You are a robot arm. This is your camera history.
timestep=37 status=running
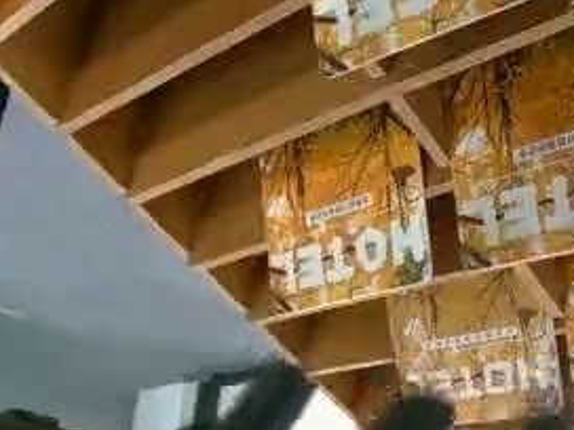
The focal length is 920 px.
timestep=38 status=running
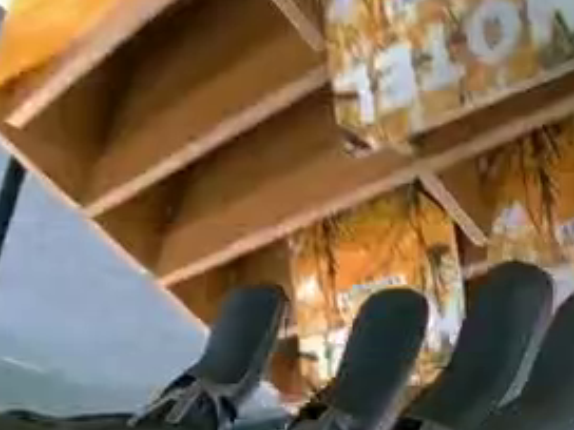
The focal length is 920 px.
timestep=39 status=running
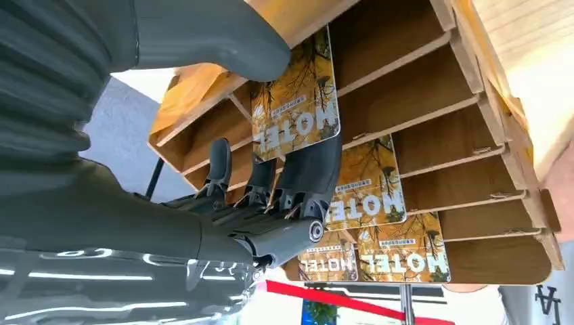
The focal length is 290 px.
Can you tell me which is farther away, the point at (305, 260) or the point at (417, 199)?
the point at (305, 260)
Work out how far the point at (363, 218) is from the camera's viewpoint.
about 15.7 centimetres
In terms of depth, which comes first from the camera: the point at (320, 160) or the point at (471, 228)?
the point at (320, 160)
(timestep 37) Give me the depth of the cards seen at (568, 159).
about 17.8 centimetres
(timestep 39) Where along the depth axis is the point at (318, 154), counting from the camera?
about 13.1 centimetres
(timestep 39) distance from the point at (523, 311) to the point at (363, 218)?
about 64.5 centimetres
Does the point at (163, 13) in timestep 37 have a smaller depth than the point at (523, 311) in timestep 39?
yes
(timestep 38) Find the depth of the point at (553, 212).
about 17.4 centimetres
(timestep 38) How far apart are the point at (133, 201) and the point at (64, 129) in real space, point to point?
about 2.4 centimetres
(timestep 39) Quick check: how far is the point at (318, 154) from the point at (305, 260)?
about 12.3 centimetres
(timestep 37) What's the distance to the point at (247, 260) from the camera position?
about 27.7 centimetres
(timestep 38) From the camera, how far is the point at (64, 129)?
about 23.1 centimetres
